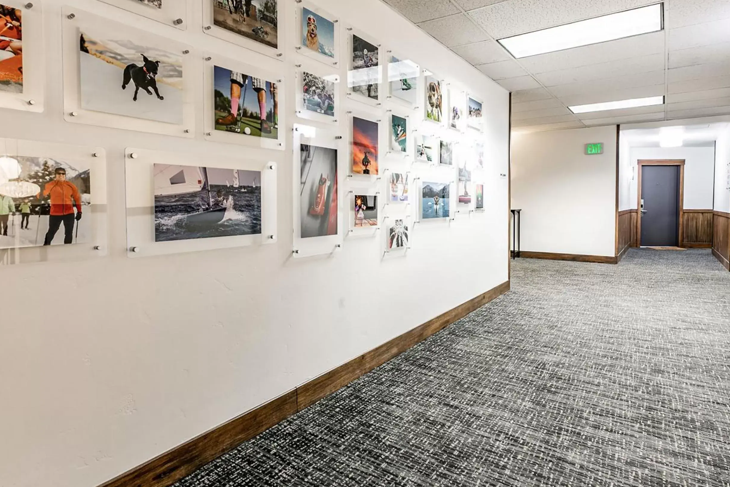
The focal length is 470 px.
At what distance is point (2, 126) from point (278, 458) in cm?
153

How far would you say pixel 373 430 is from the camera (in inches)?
86.6

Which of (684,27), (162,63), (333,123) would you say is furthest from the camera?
(684,27)

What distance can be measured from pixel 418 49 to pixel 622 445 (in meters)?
2.87

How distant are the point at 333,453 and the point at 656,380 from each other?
6.64 feet

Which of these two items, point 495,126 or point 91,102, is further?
point 495,126

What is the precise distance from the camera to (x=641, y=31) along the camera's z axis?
3584 mm

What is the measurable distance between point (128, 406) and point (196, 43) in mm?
1395

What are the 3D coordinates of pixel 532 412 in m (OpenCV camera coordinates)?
(0.85, 0.86, 2.34)

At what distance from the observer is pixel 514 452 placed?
198cm

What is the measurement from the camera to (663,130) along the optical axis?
770cm

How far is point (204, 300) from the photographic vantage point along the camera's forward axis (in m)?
1.95

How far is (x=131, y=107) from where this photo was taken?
65.5 inches

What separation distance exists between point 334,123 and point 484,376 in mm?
1755

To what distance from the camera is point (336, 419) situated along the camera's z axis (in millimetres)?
2313

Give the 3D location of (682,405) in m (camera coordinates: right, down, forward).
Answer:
(1.67, 0.85, 2.39)

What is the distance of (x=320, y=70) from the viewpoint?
2.50m

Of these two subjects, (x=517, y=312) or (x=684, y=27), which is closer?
(x=684, y=27)

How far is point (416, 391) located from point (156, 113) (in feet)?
6.27

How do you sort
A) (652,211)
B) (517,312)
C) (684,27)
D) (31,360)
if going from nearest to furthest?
(31,360)
(684,27)
(517,312)
(652,211)

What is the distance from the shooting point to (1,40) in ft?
4.45

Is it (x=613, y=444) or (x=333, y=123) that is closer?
(x=613, y=444)

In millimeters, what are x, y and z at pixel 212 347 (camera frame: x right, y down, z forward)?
(-641, 440, 1982)
